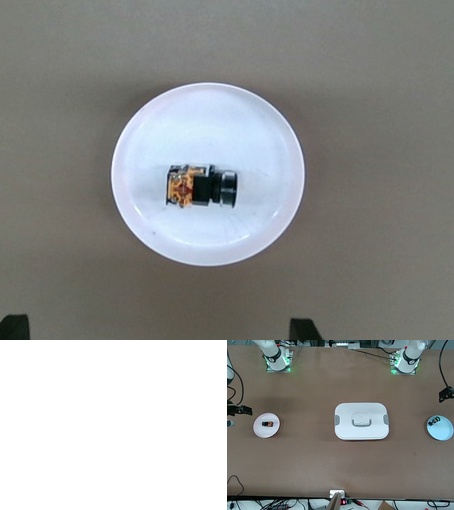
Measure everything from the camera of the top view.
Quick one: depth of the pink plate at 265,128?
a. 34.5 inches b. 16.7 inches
b
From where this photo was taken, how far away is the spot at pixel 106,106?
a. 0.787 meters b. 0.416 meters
b
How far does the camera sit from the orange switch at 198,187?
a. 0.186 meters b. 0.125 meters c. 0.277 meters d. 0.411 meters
d
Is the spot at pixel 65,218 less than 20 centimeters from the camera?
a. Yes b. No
b
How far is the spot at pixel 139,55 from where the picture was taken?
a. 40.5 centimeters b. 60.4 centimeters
a
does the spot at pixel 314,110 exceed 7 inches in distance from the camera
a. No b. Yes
b
